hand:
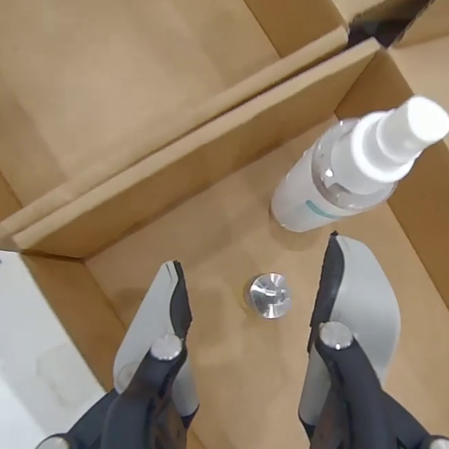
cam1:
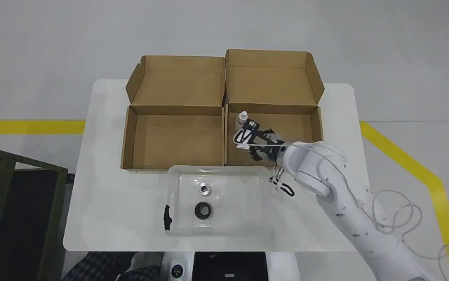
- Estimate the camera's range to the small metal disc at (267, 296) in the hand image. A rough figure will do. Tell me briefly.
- Estimated at 18cm.
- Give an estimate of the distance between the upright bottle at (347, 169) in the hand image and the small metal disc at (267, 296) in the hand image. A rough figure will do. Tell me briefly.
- approx 9cm
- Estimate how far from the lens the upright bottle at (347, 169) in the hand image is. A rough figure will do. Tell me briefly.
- Looks like 12cm.
